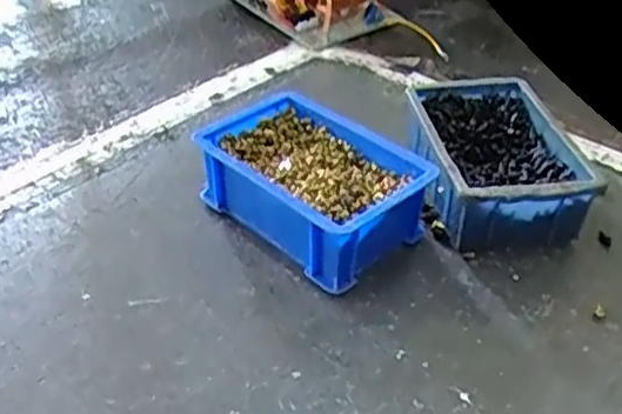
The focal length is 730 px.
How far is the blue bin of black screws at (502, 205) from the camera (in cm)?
52.2
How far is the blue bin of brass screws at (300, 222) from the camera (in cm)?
50.3
